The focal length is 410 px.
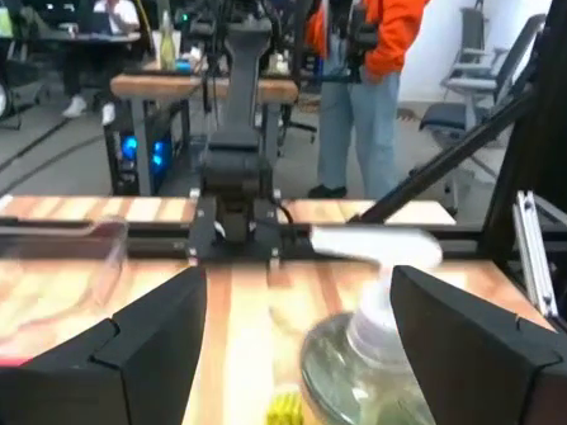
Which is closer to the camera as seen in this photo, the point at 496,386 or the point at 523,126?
the point at 496,386

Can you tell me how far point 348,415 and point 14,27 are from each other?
4597mm

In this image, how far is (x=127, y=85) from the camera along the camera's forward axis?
5.301 feet

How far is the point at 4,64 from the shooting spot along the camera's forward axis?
3.859m

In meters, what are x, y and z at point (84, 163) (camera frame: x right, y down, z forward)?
(-1.502, -0.373, 3.019)

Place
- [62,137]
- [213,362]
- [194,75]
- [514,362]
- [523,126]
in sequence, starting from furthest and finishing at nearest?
[62,137] → [194,75] → [523,126] → [213,362] → [514,362]

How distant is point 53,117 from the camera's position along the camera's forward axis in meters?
4.000

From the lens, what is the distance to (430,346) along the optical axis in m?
0.087

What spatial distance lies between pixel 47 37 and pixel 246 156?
13.428ft

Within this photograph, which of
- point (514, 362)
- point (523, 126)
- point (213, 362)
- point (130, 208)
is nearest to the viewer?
point (514, 362)

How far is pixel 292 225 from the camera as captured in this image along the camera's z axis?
594mm

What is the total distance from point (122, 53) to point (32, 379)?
438.4 cm

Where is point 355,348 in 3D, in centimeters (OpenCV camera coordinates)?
(2.5, 4.8, 14.6)

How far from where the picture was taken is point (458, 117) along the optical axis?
2518mm

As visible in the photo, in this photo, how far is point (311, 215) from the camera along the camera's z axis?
679 mm

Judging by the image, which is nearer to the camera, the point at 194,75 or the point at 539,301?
the point at 539,301

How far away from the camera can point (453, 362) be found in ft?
0.260

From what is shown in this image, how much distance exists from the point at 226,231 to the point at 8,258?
294mm

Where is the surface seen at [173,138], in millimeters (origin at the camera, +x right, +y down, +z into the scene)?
(-716, -476, 2630)

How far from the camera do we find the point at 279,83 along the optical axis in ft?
5.686

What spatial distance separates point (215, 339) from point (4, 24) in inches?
170.69

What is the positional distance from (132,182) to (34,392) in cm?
249.7
